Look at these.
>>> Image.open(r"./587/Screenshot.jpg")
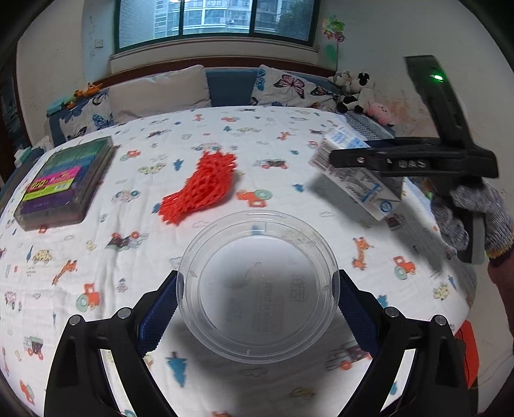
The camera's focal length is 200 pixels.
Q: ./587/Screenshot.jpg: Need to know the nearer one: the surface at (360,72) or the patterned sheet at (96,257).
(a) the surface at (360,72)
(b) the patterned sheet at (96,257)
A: (b) the patterned sheet at (96,257)
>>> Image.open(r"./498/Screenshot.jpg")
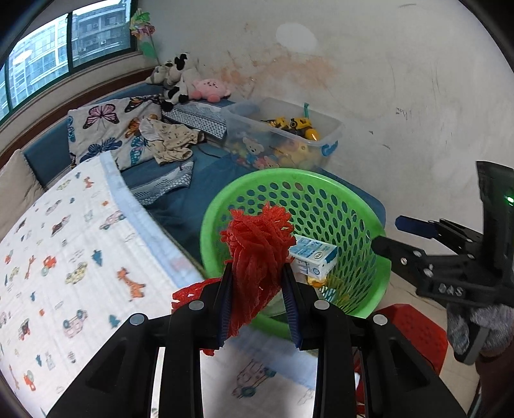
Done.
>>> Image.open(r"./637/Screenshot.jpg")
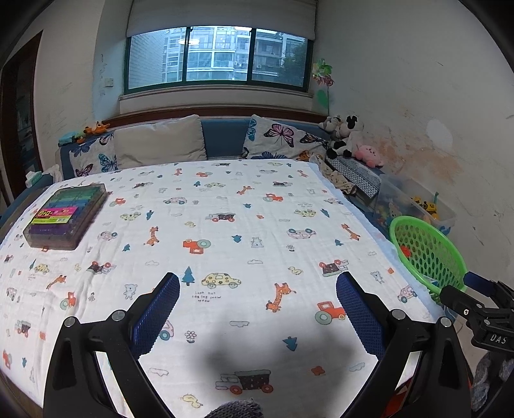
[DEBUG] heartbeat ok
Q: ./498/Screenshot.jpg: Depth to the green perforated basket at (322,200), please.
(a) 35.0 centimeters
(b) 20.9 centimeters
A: (a) 35.0 centimeters
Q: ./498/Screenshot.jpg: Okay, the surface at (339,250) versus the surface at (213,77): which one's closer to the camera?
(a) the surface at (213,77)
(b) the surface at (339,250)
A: (b) the surface at (339,250)
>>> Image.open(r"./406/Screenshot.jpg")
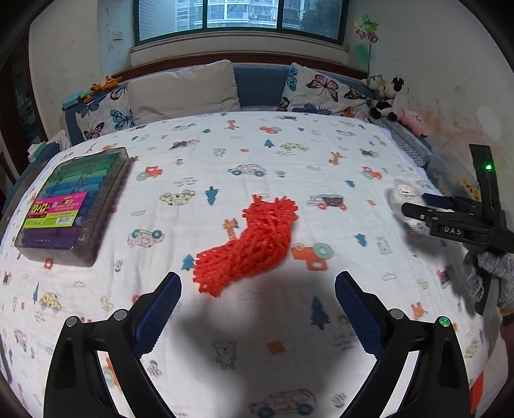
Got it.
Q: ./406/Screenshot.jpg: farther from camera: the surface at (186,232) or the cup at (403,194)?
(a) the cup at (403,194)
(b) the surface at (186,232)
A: (a) the cup at (403,194)
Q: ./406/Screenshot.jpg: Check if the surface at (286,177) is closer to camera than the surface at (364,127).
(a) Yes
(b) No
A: (a) Yes
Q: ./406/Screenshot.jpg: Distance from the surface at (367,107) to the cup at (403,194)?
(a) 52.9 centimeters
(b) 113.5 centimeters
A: (b) 113.5 centimeters
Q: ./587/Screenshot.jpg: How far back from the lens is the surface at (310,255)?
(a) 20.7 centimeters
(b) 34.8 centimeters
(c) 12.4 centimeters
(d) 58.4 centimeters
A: (c) 12.4 centimeters
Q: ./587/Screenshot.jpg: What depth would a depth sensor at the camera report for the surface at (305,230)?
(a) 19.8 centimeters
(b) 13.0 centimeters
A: (b) 13.0 centimeters
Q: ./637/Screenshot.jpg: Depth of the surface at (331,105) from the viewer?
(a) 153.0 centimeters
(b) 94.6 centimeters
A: (a) 153.0 centimeters
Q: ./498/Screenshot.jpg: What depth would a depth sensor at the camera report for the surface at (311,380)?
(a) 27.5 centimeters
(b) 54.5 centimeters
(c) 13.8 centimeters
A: (c) 13.8 centimeters
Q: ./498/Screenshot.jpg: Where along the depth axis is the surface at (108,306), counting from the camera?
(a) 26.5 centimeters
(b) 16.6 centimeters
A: (b) 16.6 centimeters
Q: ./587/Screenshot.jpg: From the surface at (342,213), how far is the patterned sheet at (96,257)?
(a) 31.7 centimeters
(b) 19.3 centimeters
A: (a) 31.7 centimeters
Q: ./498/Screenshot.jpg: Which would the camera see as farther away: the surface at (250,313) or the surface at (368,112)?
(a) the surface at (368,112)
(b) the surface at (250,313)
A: (a) the surface at (368,112)
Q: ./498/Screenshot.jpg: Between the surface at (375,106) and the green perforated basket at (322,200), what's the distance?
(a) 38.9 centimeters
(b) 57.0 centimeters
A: (b) 57.0 centimeters
